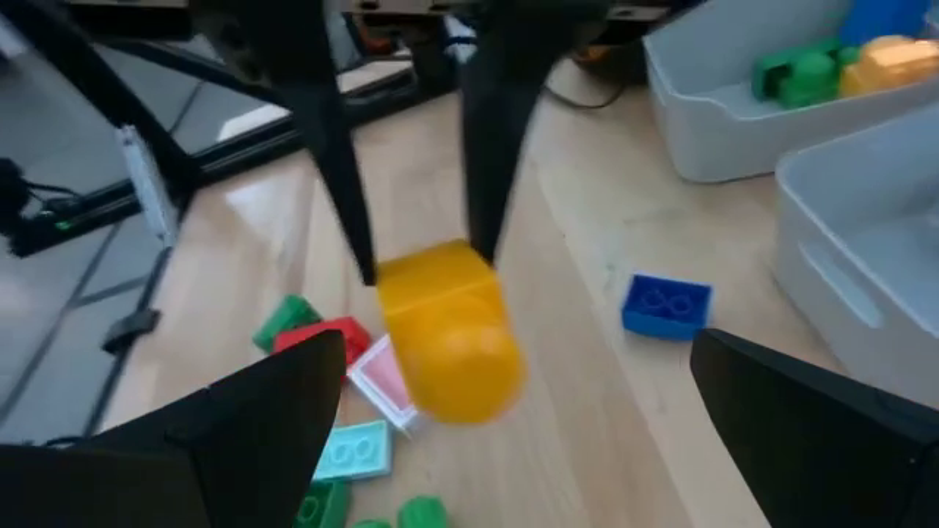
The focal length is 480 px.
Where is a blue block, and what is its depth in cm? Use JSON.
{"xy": [668, 307], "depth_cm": 28.7}
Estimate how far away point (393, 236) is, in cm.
44.2
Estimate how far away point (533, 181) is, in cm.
43.3
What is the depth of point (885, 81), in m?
0.302
